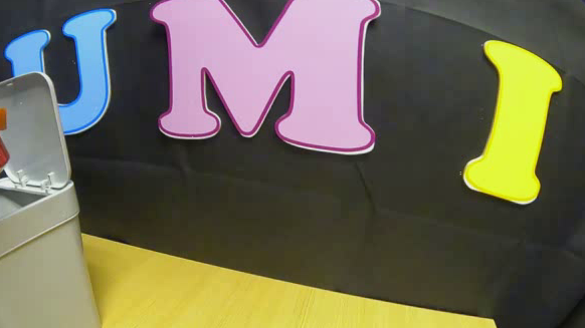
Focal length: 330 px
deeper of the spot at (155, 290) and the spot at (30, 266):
spot at (155, 290)
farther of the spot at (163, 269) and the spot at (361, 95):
spot at (163, 269)
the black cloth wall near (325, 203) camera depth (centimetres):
55.9
